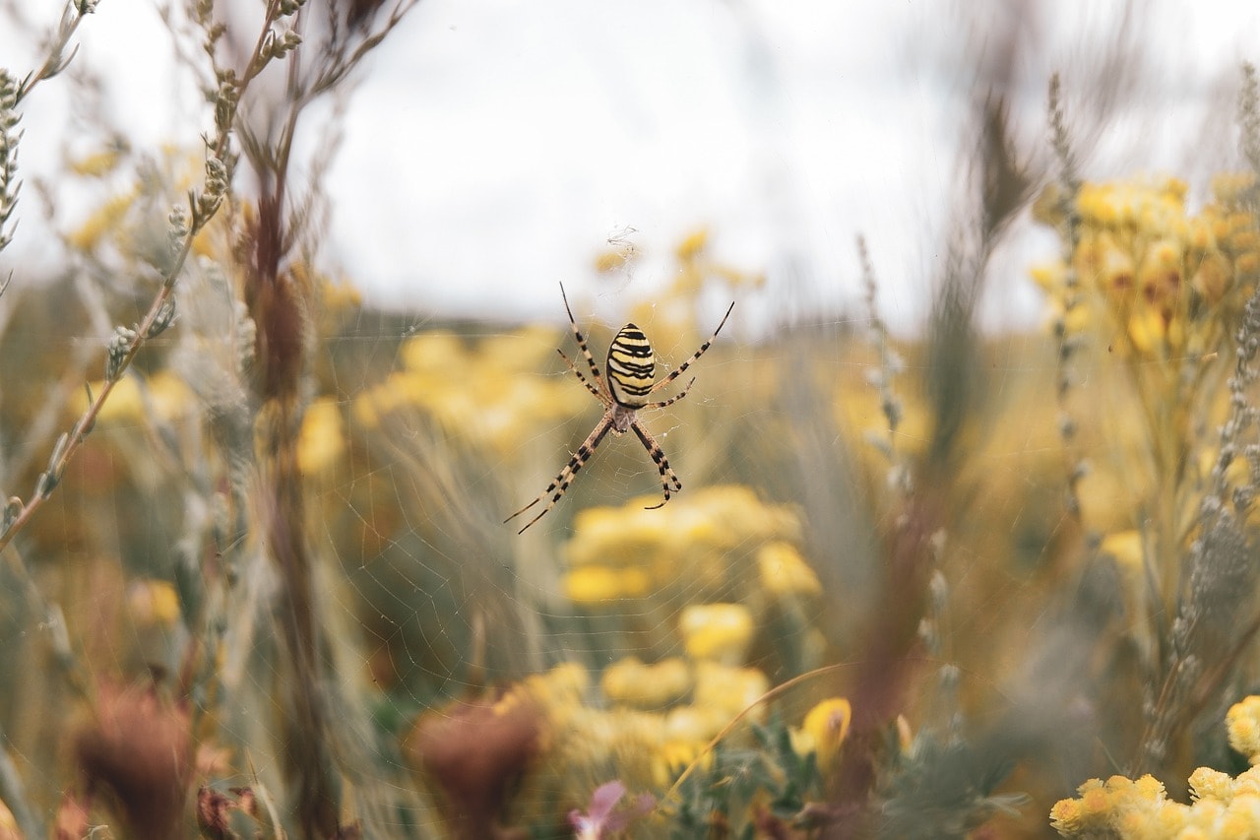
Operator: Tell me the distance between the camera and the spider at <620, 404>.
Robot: In this image, the depth of the spider at <620, 404> is roughly 208 mm.
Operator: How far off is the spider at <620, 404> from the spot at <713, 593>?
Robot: The distance from the spot at <713, 593> to the spider at <620, 404> is 40 mm.
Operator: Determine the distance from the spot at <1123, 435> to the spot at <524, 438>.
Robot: The actual distance between the spot at <1123, 435> and the spot at <524, 438> is close to 74 mm.
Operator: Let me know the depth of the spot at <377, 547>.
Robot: From the lens, the spot at <377, 547> is about 173 mm away.
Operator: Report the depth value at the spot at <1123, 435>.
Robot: The spot at <1123, 435> appears at a camera distance of 169 mm.
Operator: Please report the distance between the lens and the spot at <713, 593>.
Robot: The spot at <713, 593> sits 178 mm from the camera.
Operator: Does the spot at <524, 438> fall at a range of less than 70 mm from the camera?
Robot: No
